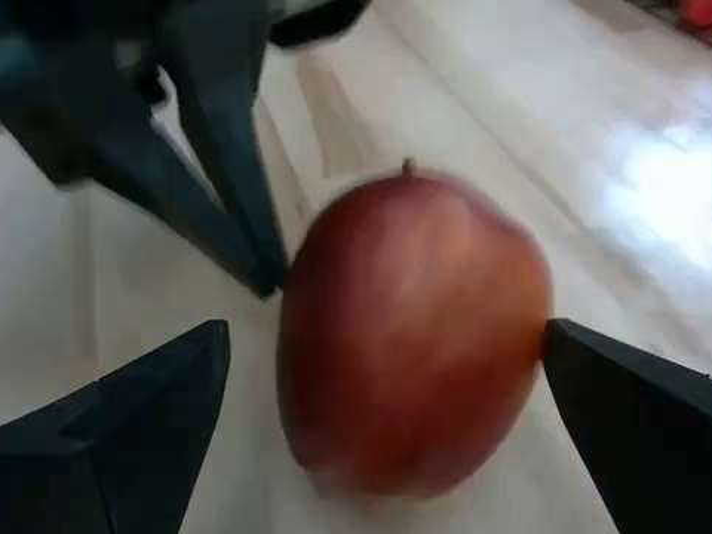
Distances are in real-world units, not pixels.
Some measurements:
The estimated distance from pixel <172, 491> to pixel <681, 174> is 25.3 cm.
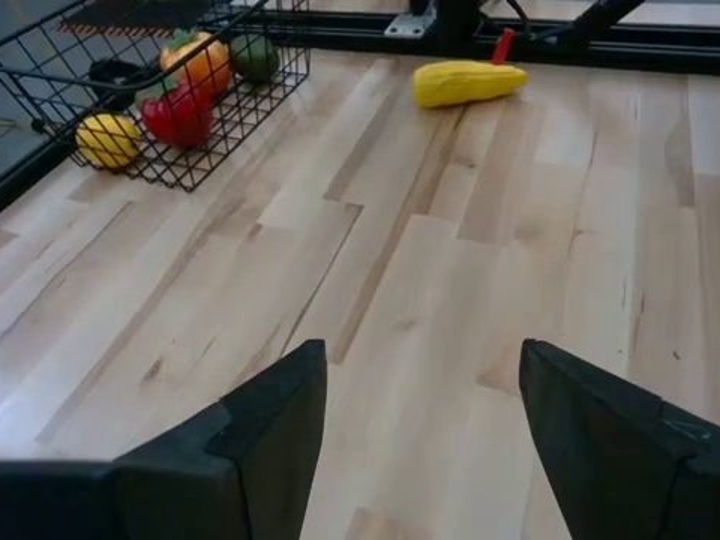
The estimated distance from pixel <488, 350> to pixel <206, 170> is 34.2 cm.
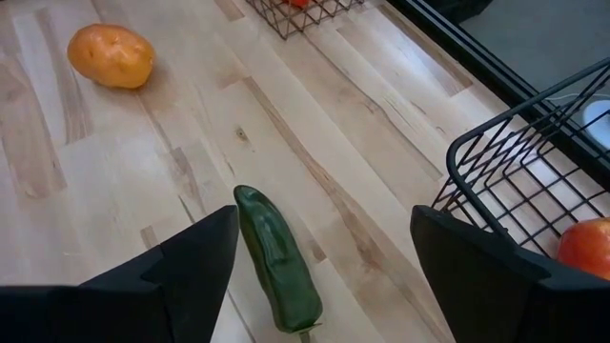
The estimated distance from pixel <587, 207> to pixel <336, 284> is 25.6 cm.
